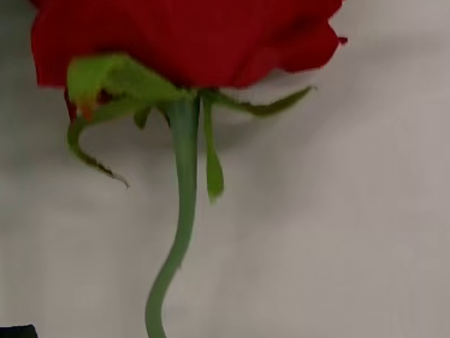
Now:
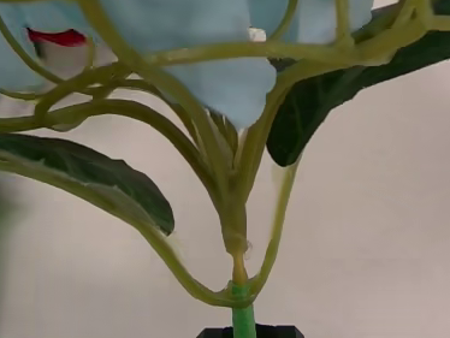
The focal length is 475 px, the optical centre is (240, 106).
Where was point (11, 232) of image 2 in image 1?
out of view
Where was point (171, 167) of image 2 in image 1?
out of view
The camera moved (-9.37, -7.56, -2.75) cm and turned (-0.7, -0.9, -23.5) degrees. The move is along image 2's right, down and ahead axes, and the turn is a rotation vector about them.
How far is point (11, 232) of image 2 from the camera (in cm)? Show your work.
Match in image 1: out of view, so can't triangulate
Depth by eye ≈ 19.8 cm
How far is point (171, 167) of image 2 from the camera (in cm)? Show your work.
Match in image 1: out of view, so can't triangulate
Depth by eye ≈ 19.5 cm
